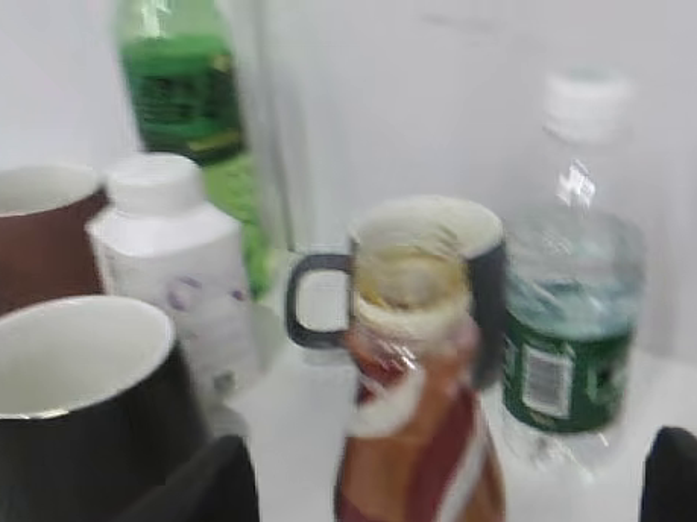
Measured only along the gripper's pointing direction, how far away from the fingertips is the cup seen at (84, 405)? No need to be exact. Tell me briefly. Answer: 0.12 m ahead.
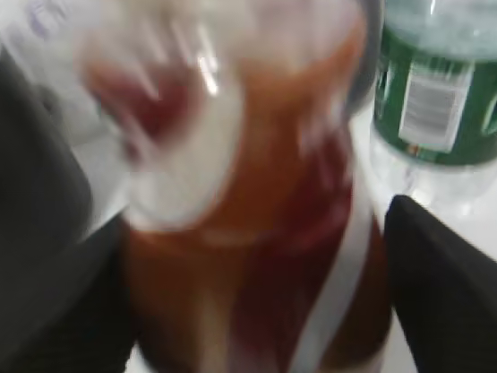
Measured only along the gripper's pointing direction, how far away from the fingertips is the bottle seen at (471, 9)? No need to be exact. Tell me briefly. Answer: 0.04 m ahead.
